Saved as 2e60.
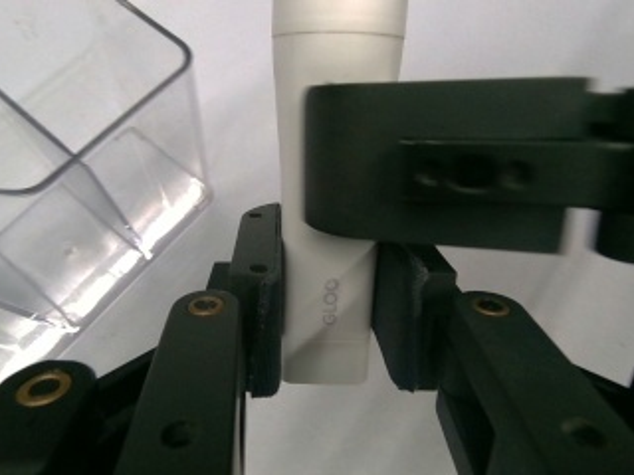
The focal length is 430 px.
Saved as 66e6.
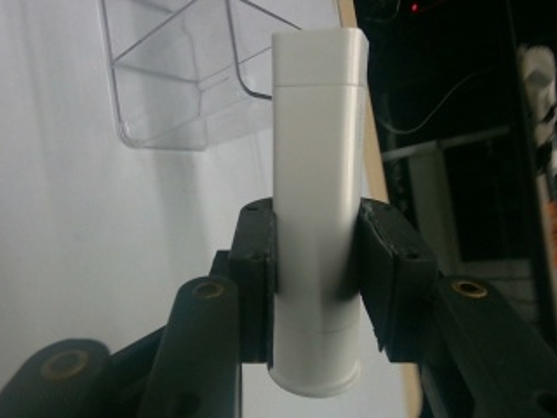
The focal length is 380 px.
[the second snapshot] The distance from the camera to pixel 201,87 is 149 millimeters.
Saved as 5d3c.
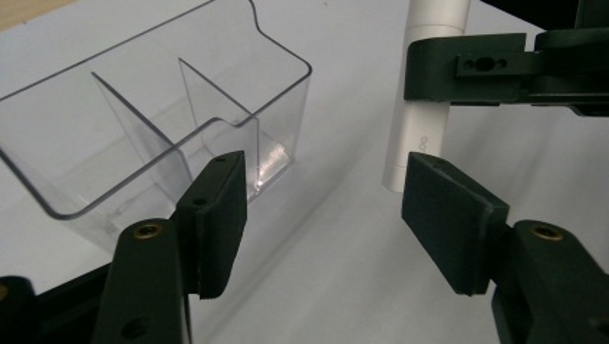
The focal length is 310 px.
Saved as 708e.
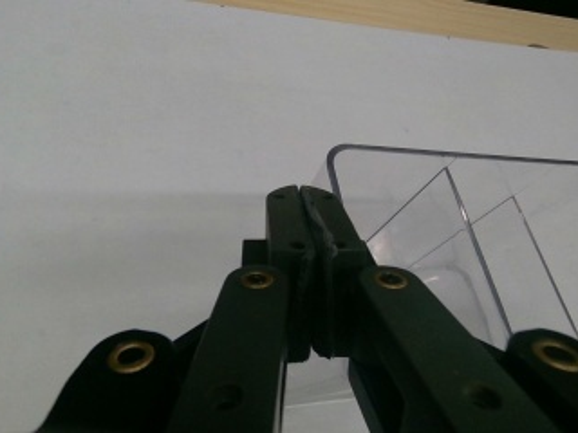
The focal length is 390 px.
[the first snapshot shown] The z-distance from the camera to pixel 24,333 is 139 millimeters.
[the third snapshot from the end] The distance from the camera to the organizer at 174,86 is 161 millimeters.
